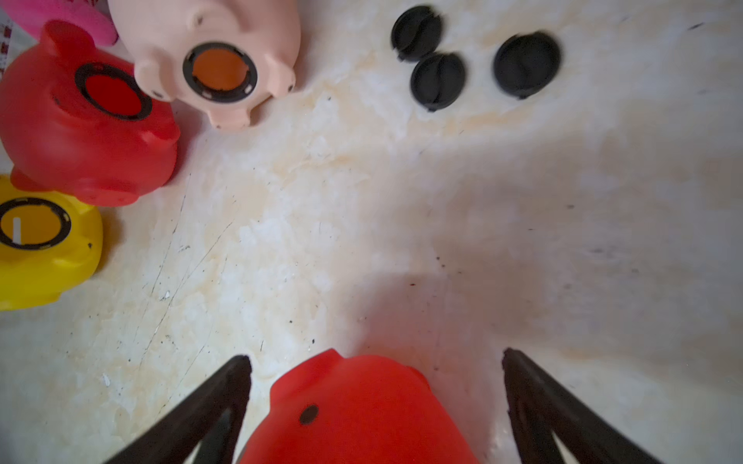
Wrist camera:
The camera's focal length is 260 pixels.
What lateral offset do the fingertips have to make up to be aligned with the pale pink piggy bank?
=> Left 10.1 cm.
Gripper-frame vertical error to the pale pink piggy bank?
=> Up 10.9 cm.
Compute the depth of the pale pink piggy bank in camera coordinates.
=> 16.4 cm.
